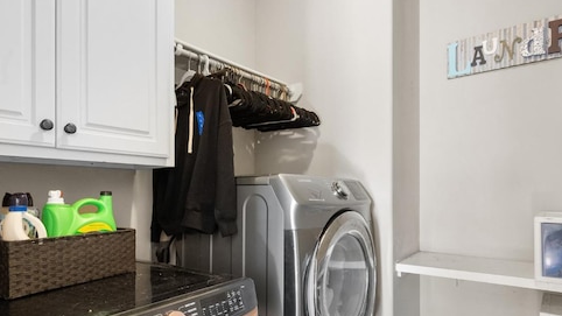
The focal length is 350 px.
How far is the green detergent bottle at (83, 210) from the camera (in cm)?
119.4
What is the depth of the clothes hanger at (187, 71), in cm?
173.8
